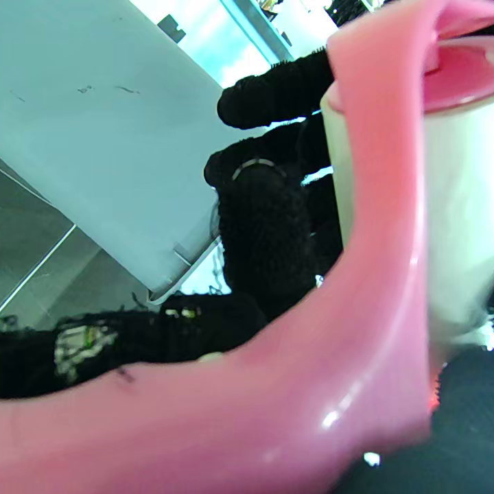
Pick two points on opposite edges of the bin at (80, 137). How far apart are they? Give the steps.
Actual size ≈ 15.6 cm
Opposite edges: (31, 187), (163, 32)
Apparent size = sqrt((163 - 31)^2 + (187 - 32)^2) = 204 px
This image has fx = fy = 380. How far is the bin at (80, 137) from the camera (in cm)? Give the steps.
Depth = focal length * actual size / apparent size = 380 * 15.6 / 204 = 29.1 cm
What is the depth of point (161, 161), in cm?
29.8
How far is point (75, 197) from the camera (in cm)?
29.8
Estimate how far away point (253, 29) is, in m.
0.85
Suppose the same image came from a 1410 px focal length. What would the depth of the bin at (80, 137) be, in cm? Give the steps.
Depth = focal length * actual size / apparent size = 1410 * 15.6 / 204 = 107.8 cm
